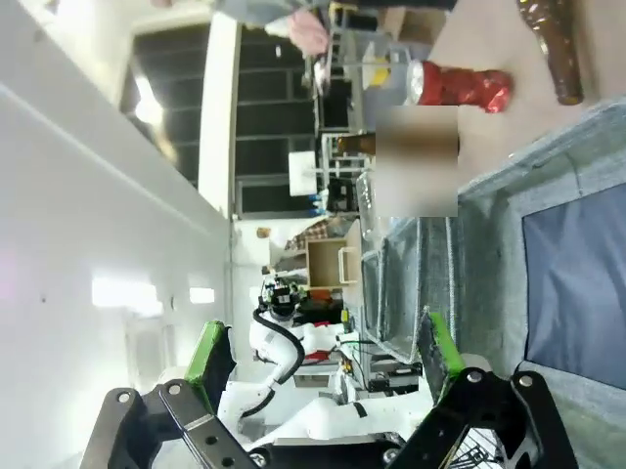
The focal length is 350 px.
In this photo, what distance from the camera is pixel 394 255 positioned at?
2.384 ft

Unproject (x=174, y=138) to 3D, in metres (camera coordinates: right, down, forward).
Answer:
(-2.202, -1.640, 5.199)

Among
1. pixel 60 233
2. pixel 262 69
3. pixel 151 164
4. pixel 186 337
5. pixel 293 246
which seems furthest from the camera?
pixel 262 69

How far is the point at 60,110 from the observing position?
180.6cm

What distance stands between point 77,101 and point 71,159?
42.6 cm

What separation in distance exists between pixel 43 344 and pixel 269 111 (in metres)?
5.08

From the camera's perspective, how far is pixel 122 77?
12.571 ft

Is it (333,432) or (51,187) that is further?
(51,187)

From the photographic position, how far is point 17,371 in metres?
1.38

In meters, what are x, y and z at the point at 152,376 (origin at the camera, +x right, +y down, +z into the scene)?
(-1.516, 1.265, 2.950)

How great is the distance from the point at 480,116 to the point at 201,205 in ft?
14.58

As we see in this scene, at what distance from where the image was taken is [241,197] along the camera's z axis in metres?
5.78

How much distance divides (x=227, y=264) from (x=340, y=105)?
127.03 inches

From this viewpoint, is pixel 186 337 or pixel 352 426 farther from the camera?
pixel 186 337

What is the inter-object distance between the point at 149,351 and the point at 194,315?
45.30 inches

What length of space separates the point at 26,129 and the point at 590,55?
2.38m

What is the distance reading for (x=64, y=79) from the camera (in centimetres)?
178.8

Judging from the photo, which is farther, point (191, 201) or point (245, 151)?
point (245, 151)

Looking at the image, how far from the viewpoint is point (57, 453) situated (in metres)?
1.52

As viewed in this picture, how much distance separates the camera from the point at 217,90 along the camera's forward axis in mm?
5257

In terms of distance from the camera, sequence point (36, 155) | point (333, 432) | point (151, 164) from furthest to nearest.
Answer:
point (151, 164)
point (36, 155)
point (333, 432)

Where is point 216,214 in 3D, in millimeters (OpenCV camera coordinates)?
(-1468, -414, 5251)

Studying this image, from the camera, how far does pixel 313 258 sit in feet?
9.19
